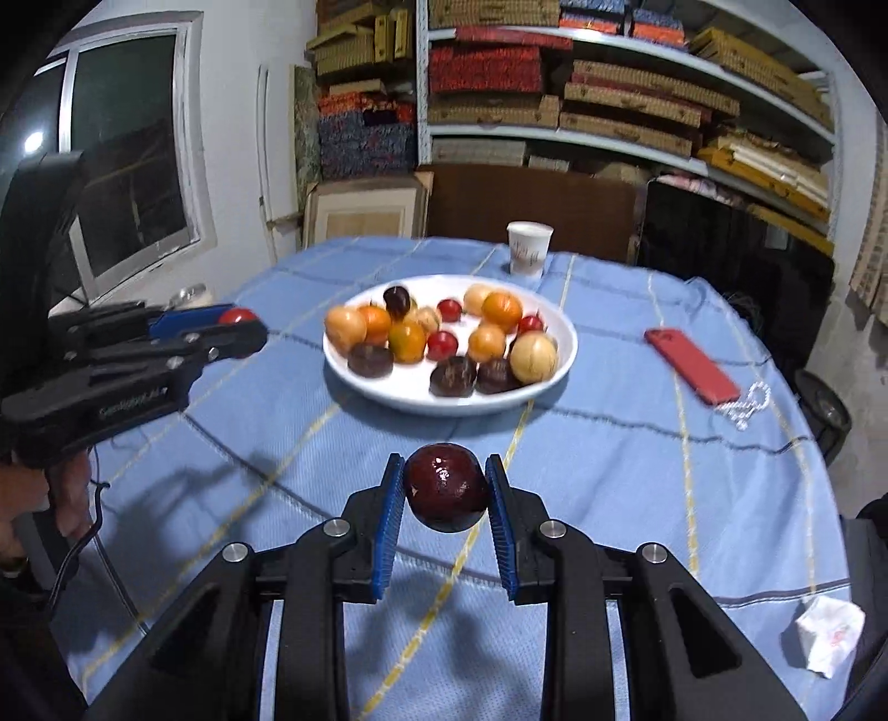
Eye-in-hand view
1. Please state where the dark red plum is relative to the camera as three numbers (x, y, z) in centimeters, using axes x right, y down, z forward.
(0.0, 3.4, 10.5)
